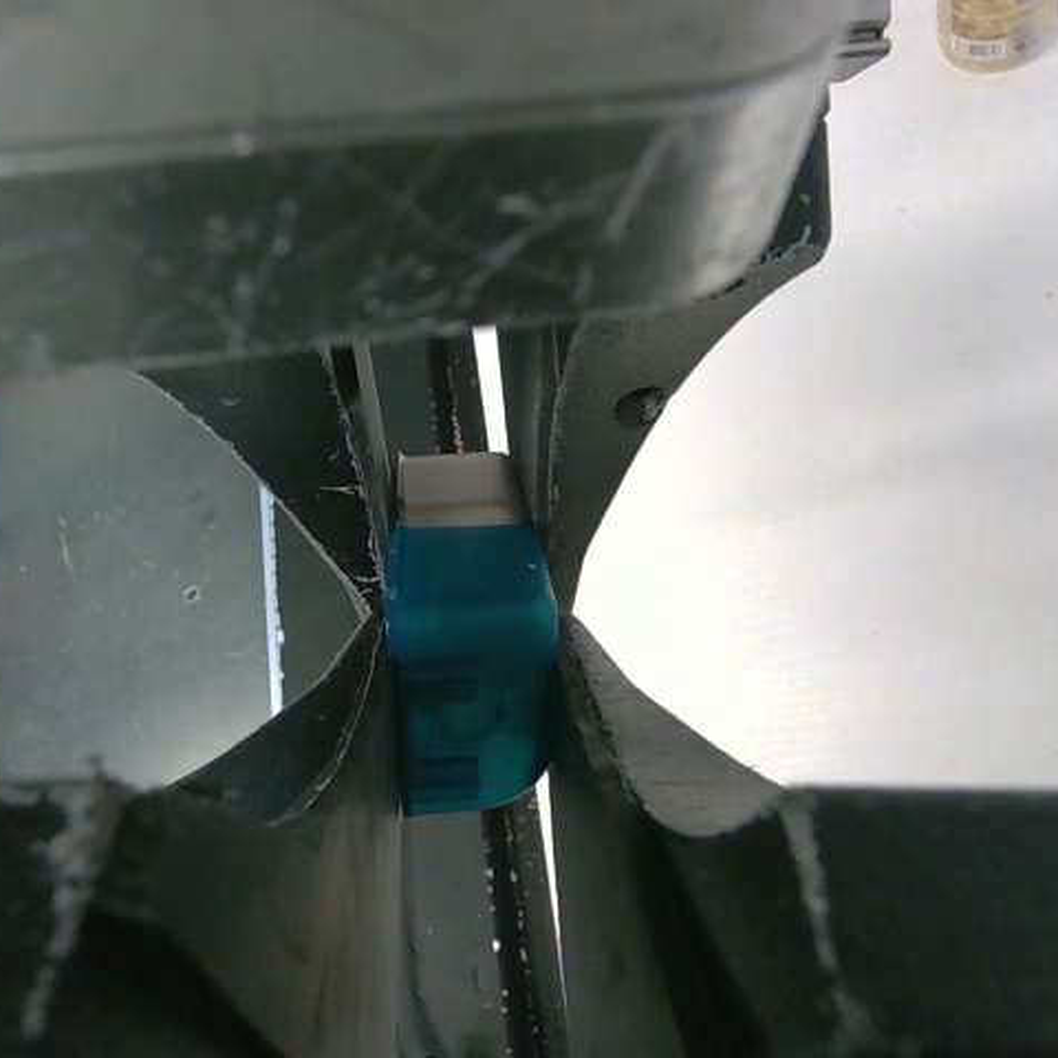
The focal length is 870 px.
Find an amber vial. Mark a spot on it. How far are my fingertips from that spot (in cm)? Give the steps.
Where the fingertips would meet: pixel (481, 632), depth ≈ 14.9 cm
Amber vial: pixel (986, 34), depth ≈ 37.4 cm
Ahead = object depth - fingertip depth = 37.4 - 14.9 = 22.5 cm
Right of the fingertips ≈ 22.0 cm
Down from the fingertips ≈ -23.7 cm
Distance = √(ahead² + right² + down²) = √(22.5² + 22.0² + (-23.7)²) = 39.4 cm
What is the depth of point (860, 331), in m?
0.393
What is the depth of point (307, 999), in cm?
6.7
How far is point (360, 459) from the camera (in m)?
0.120
